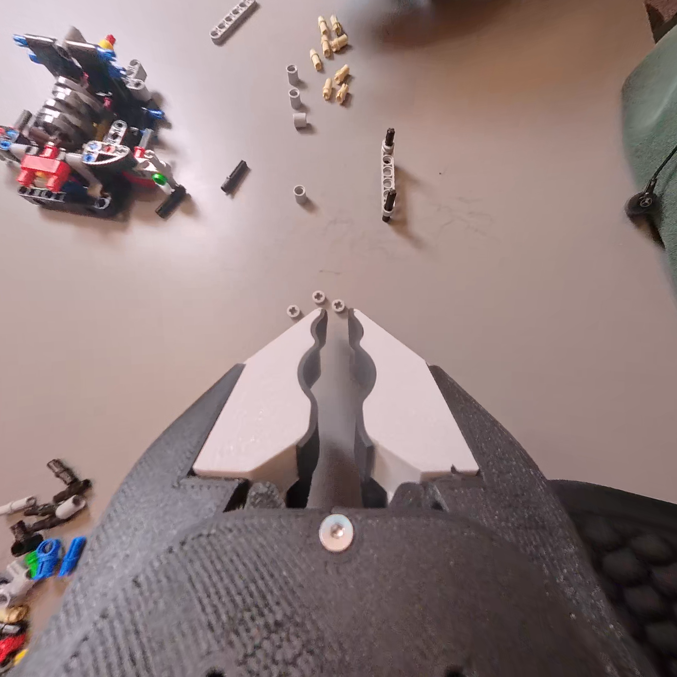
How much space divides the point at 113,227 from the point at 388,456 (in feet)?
0.693

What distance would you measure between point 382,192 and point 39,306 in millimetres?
214

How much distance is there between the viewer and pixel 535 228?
0.585ft

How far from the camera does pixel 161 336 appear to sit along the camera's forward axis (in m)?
0.165

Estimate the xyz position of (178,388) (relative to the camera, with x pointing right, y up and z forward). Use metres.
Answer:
(-0.090, -0.028, 0.159)

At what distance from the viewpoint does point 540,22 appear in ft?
0.683

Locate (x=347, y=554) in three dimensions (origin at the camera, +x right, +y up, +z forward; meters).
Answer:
(0.002, -0.036, 0.048)

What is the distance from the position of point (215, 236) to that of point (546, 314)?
20.6cm

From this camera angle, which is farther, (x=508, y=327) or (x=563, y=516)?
(x=508, y=327)

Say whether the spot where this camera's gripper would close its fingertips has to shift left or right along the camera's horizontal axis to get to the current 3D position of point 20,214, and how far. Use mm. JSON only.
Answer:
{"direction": "left", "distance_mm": 199}

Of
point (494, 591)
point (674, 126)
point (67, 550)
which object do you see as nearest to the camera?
point (494, 591)

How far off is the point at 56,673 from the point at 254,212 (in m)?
0.189

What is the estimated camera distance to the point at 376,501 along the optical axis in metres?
0.148

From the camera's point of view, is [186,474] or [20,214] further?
[20,214]

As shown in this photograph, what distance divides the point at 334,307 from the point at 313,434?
0.101 metres

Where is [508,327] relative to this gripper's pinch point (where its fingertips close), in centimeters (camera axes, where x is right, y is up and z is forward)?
(10.0, -0.8, 1.4)

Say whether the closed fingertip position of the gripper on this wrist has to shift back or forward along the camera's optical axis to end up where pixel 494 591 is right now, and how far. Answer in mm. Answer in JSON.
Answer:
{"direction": "back", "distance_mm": 109}

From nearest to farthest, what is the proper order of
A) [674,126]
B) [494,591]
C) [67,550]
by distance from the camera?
[494,591], [67,550], [674,126]

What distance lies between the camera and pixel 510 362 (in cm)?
16.3

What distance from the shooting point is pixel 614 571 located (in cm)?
12.6

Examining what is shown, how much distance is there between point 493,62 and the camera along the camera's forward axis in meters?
0.202

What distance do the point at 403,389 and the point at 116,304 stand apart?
175mm

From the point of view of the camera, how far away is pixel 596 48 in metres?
0.204

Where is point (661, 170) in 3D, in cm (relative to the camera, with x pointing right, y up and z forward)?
(18.9, 9.8, 16.7)

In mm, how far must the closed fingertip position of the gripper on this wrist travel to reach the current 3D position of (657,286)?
193

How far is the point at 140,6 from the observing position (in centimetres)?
21.0

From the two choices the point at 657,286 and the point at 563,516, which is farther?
the point at 657,286
